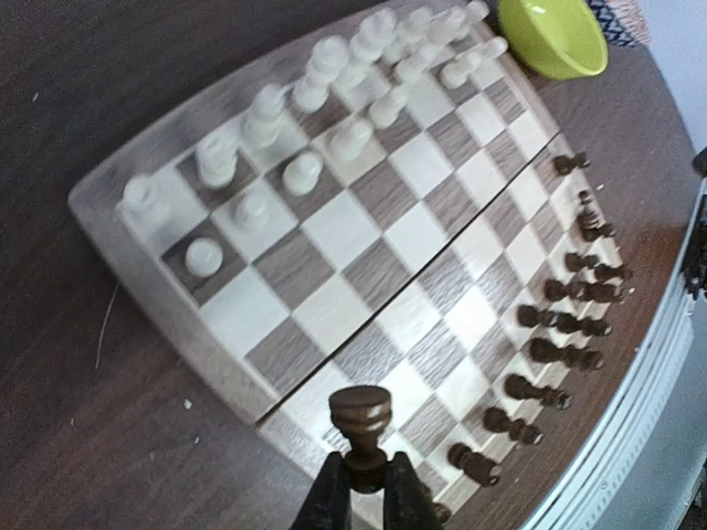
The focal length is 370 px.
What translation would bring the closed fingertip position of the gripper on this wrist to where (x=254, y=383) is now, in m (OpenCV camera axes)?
(-0.052, -0.002, 0.072)

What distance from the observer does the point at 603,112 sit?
0.32 m

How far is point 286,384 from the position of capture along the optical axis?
171mm

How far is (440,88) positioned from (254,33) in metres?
0.12

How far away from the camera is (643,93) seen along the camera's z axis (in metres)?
0.37

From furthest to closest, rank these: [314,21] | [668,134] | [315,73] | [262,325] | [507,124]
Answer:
[668,134] → [507,124] → [314,21] → [262,325] → [315,73]

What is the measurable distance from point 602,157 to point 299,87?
310 mm

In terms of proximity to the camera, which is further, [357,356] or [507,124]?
[507,124]

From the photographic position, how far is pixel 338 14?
0.21 m

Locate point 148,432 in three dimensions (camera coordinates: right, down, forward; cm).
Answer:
(-11.7, 8.5, 16.7)

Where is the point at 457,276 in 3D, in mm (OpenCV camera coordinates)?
(53, 1, 207)

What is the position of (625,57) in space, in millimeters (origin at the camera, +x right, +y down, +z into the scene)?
(353, -293, 357)

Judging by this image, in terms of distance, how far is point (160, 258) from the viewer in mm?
151

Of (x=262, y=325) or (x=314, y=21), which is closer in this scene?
(x=262, y=325)

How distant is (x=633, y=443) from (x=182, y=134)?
0.52m

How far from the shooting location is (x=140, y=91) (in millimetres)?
166

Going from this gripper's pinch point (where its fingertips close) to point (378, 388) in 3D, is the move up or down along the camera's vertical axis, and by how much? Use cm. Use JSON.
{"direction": "up", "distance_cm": 2.5}

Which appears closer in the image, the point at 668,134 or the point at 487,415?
the point at 487,415

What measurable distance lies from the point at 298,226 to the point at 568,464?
324 millimetres

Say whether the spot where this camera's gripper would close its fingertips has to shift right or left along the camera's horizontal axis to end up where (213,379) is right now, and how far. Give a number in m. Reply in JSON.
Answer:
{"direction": "left", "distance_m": 0.070}

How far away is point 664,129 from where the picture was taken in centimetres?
38.6

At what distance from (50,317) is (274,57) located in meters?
0.18

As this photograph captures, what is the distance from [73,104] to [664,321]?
59.9 cm

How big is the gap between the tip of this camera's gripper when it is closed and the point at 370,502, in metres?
0.12

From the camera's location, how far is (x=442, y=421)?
8.01 inches

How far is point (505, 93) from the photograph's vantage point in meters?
0.23

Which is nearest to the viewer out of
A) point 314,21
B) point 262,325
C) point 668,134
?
point 262,325
